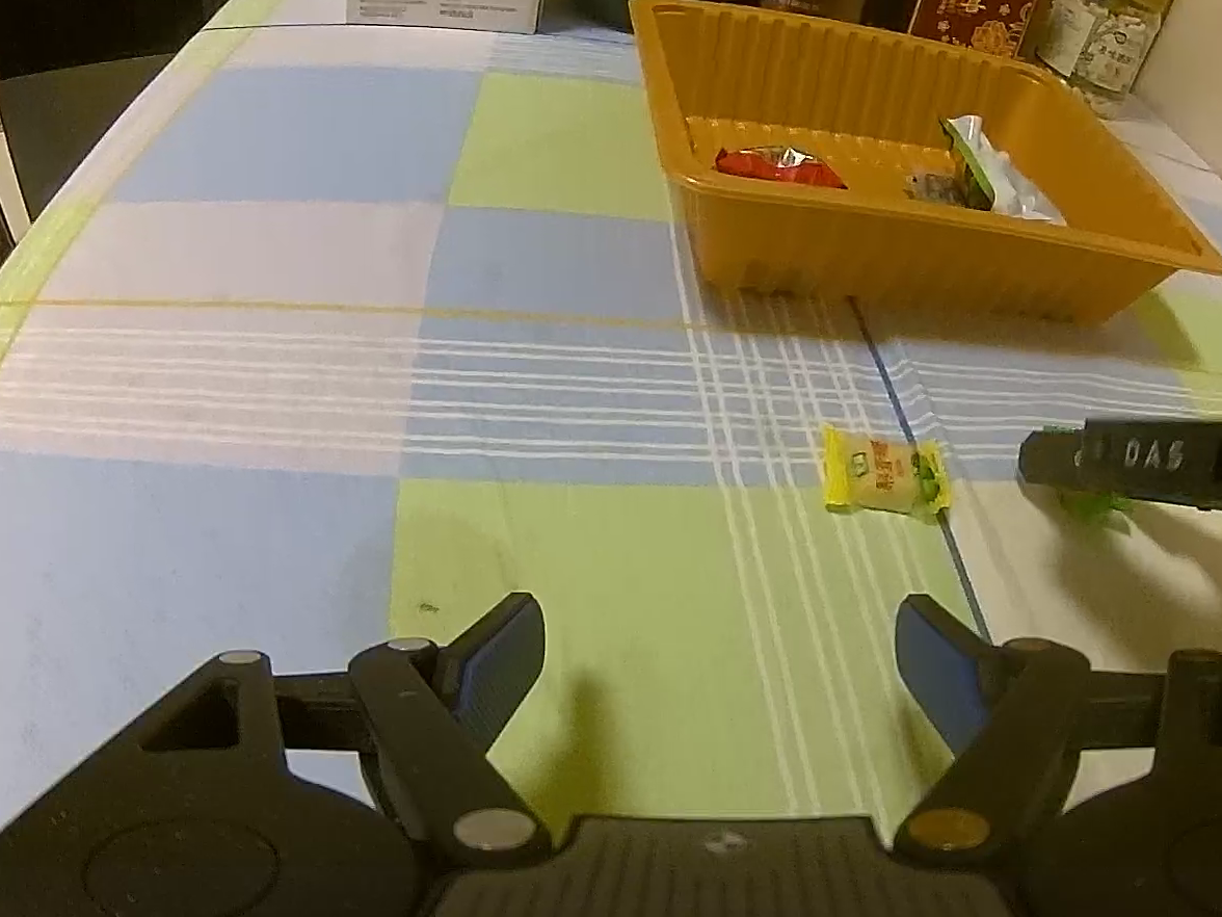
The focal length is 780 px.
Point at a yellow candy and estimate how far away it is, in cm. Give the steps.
Position in the image: (884, 471)
Endpoints: (880, 512), (889, 441)
Span in the image = √((889 − 880)² + (512 − 441)²) = 72 px
Actual span ≈ 2.4 cm
Depth = focal length × actual span ÷ span in the image = 780 × 2.4 ÷ 72 = 26.0 cm
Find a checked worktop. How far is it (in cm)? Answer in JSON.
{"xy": [276, 344], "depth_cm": 23.8}
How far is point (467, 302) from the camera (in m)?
0.274
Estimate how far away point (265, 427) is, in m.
0.215
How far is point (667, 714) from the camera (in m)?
0.189
